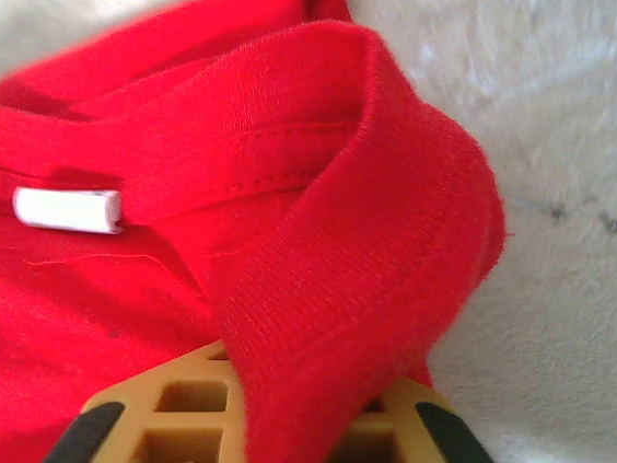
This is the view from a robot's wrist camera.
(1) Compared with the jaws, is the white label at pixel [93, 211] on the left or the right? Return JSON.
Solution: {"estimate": "left"}
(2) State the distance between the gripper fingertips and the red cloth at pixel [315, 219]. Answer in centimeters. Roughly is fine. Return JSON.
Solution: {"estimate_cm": 4}
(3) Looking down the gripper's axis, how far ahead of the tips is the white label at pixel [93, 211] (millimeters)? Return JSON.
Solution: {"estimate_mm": 24}
